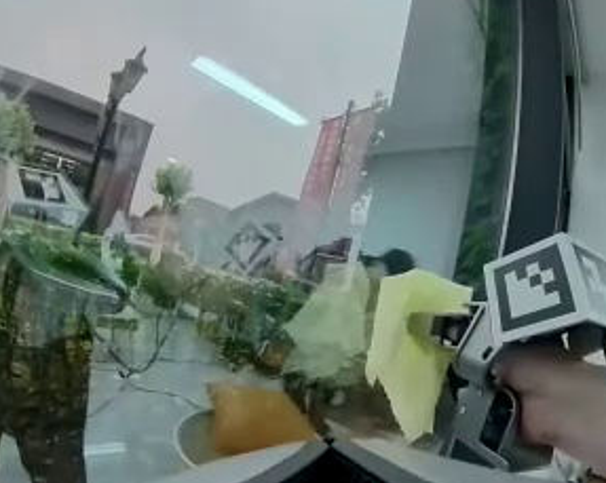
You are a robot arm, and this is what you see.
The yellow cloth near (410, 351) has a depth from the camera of 31.1 centimeters.
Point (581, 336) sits 18.1 centimeters from the camera.
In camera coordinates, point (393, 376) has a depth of 30.6 centimeters.
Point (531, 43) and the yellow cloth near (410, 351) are 101.9 centimeters apart.
